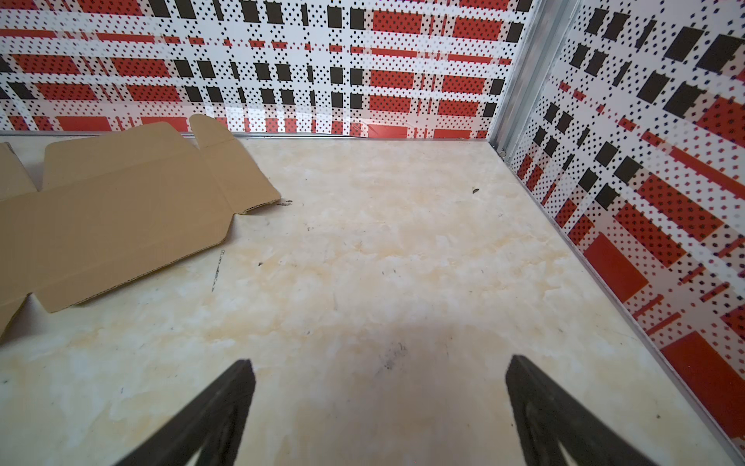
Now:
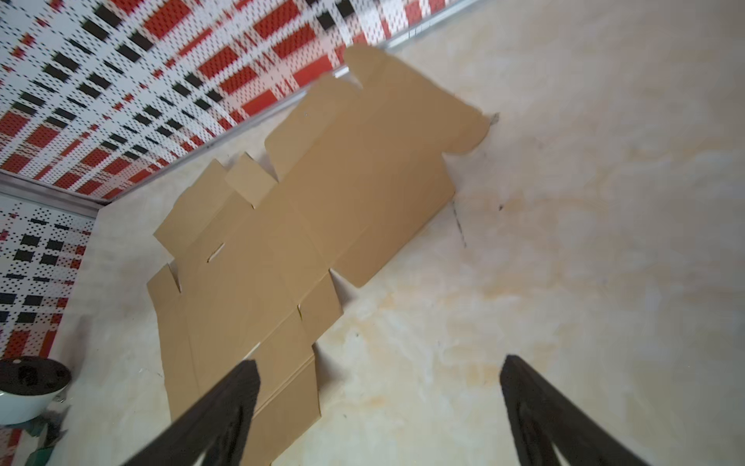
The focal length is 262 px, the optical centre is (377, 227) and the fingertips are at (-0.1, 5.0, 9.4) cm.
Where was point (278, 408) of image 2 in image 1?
out of view
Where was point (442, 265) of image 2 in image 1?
[178, 305]
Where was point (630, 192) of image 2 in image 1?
[348, 270]
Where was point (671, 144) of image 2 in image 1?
[379, 247]
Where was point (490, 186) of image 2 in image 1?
[260, 247]
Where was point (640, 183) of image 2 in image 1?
[355, 266]
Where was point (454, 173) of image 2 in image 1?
[237, 230]
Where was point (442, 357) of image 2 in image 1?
[114, 408]
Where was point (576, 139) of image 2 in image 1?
[331, 230]
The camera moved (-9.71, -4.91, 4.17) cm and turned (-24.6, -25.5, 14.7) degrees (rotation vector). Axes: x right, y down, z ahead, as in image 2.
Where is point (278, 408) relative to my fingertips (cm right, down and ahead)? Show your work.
In image 1: out of view, so can't triangulate
Depth ≈ 24.1 cm
Right of the camera ≈ -9.2 cm
Down from the camera ≈ 15.7 cm
Offset = (right, down, depth) - fingertips = (-9.2, 15.7, 24.1) - (-0.1, 5.0, 9.4) = (-9.1, 10.7, 14.7) cm
Between the fingers? no
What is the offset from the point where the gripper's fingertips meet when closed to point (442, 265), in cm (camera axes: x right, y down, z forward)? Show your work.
In image 1: (178, 305)
Lens distortion: small
Corrected for the turn = (178, 305) rotated by (24.6, 25.5, -14.7) degrees = (335, 210)
Parallax in x = 335 - 442 = -107 px
Pixels from centre = 335 - 377 = -42 px
Depth = (focal length · move right - pixels from centre · move ahead) / parallax = (262 · (-9.71) - (-42) · 4.17) / (-107) = (-2544.02 - (-175.14)) / (-107) = -2368.88 / (-107) = 22.1 cm
Right of the camera ≈ 5.5 cm
Down from the camera ≈ 3.0 cm
Offset = (right, down, depth) - fingertips = (5.5, 3.0, 22.1) - (-0.1, 5.0, 9.4) = (5.6, -2.0, 12.7) cm
Between the fingers? no
